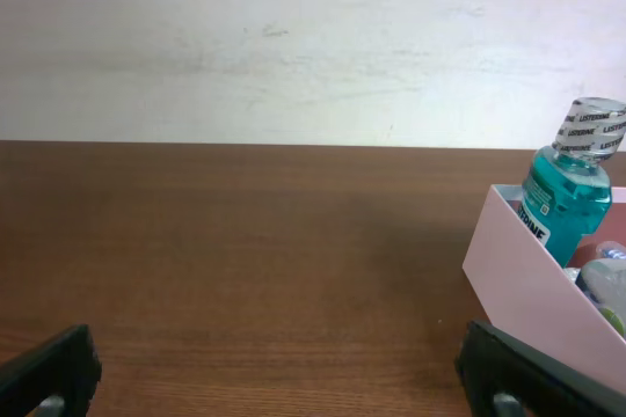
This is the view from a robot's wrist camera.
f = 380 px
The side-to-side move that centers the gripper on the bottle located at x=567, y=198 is 7.2 inches right.
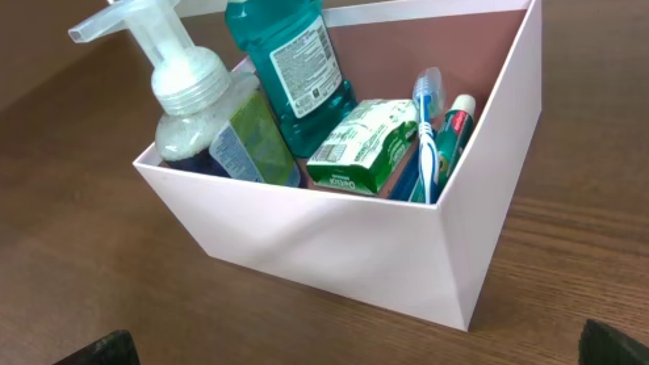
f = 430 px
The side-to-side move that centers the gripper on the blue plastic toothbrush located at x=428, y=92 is 2.4 inches right.
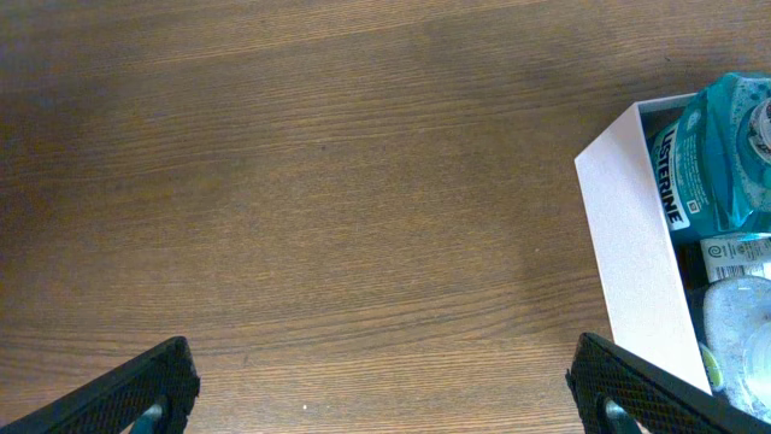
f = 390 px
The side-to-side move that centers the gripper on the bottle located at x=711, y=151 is 6.0 inches right.
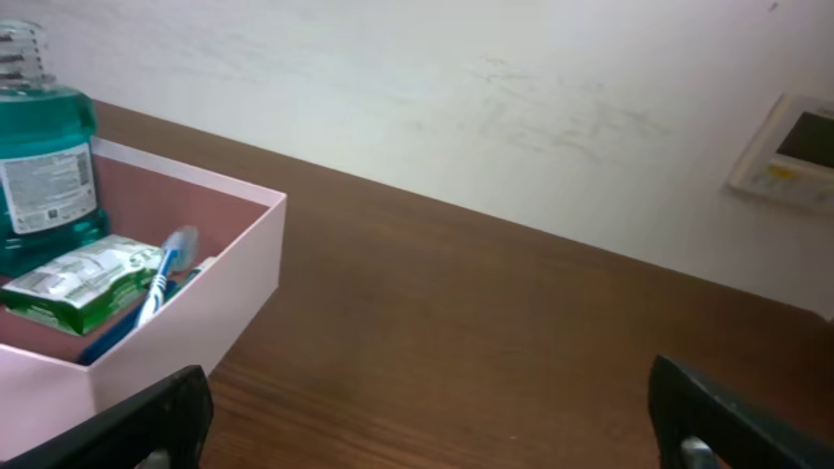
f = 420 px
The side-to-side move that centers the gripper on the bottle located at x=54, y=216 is 10.5 inches left.
